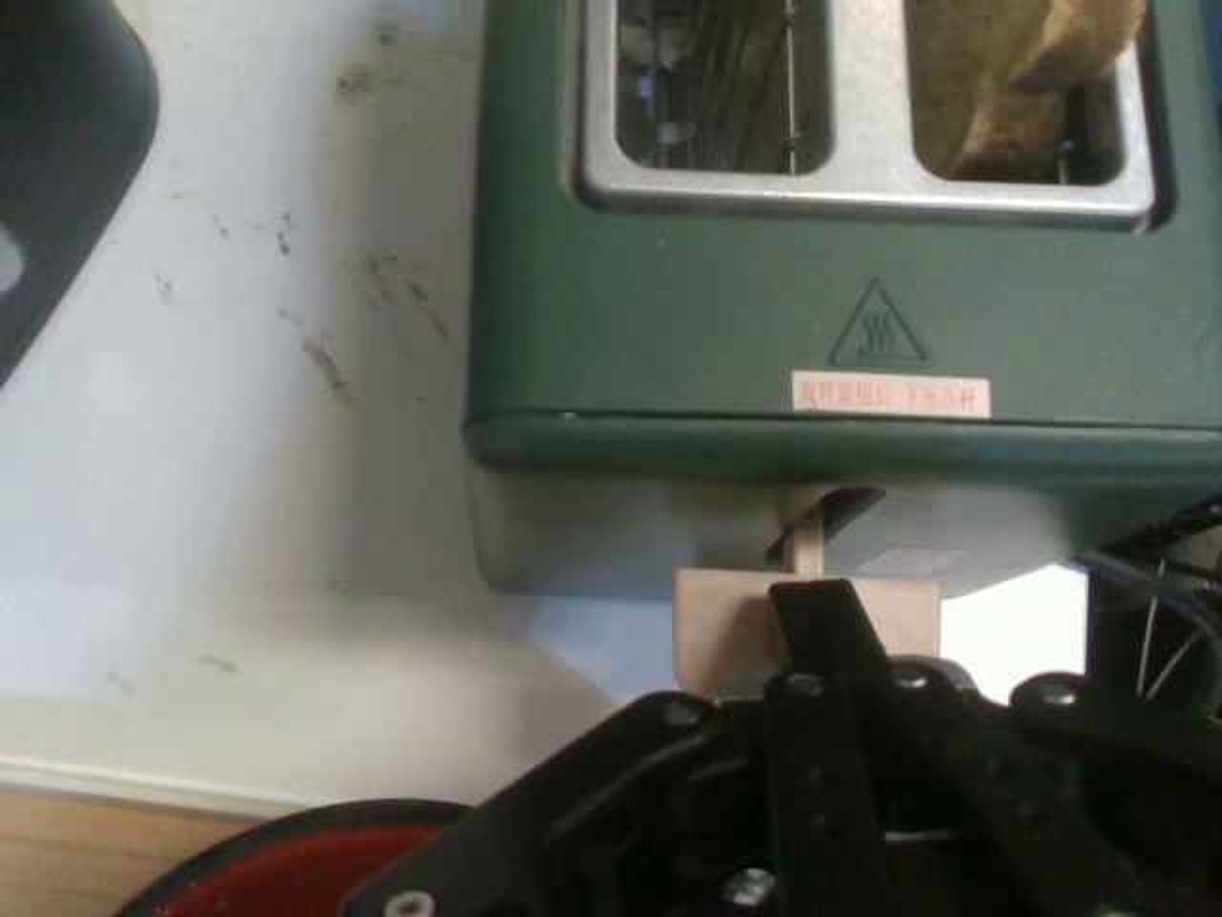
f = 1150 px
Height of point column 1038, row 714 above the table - 19 cm.
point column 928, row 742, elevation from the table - 20 cm.
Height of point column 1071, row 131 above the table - 15 cm.
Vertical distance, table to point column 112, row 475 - 0 cm.
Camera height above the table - 32 cm.
